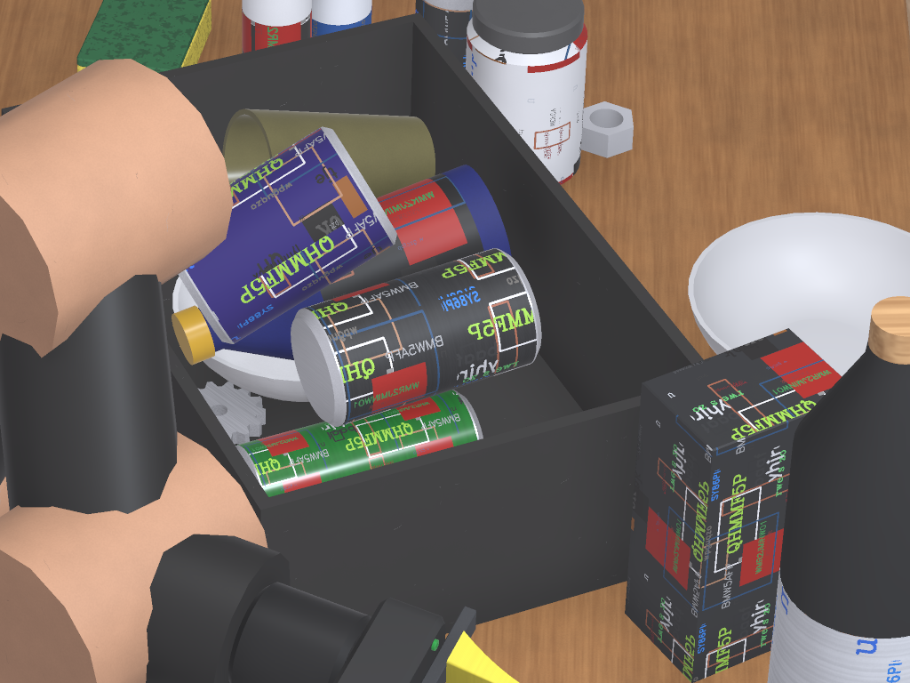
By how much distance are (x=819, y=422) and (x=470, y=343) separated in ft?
1.074

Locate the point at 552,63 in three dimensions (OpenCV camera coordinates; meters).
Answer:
(0.057, -0.164, 2.297)

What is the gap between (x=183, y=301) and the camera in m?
2.200

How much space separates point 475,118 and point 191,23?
280 millimetres

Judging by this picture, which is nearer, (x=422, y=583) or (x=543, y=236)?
(x=422, y=583)

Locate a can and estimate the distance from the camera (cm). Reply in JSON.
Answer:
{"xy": [416, 336], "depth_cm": 206.5}

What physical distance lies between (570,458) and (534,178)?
22.4cm

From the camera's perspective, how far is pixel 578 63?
231.4 cm

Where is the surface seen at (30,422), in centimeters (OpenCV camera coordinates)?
(-17.9, 3.4, 164.4)

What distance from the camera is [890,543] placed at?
178.5 centimetres

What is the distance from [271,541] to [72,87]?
360mm

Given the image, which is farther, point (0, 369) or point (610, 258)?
point (610, 258)

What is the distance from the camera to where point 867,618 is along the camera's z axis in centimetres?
181.4

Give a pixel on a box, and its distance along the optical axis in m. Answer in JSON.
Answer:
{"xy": [717, 499], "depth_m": 1.947}

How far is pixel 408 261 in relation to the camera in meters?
2.138

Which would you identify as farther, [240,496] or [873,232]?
[873,232]

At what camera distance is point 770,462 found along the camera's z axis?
195.4 cm

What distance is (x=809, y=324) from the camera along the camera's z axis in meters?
2.259

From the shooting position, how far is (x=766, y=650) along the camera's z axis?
2.039 meters
